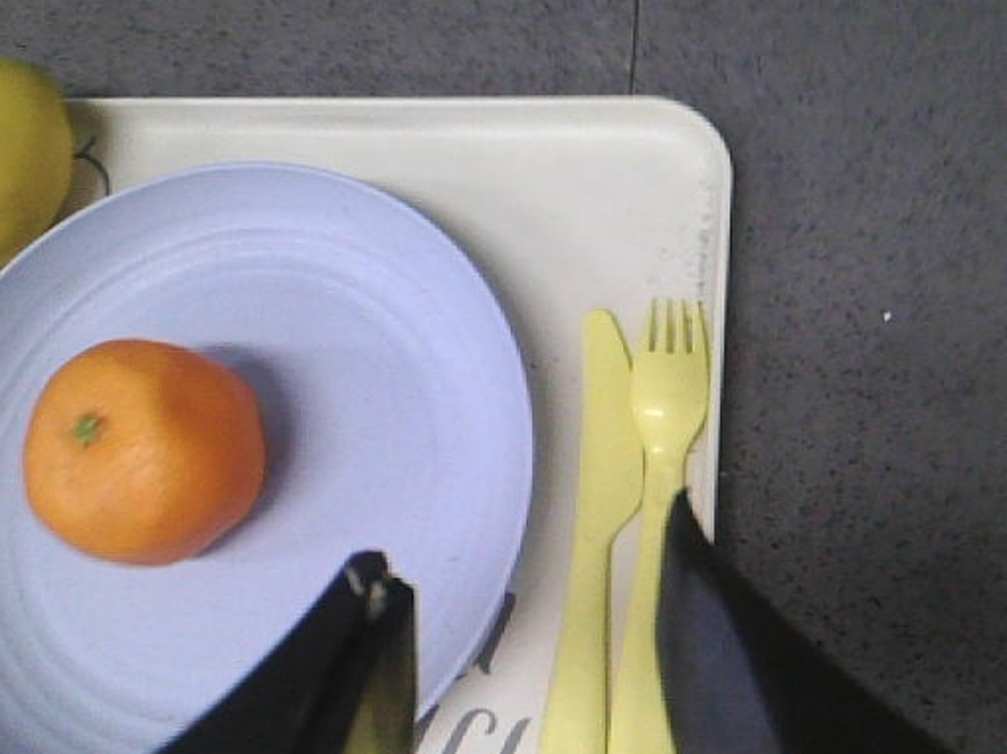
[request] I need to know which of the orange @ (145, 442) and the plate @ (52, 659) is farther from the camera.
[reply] The farther one is the plate.
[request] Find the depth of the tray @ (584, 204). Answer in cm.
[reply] The depth is 35.1 centimetres.
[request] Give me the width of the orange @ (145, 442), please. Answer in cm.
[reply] About 6.8 centimetres across.
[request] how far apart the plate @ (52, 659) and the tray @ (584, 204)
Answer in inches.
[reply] Approximately 9.4 inches.
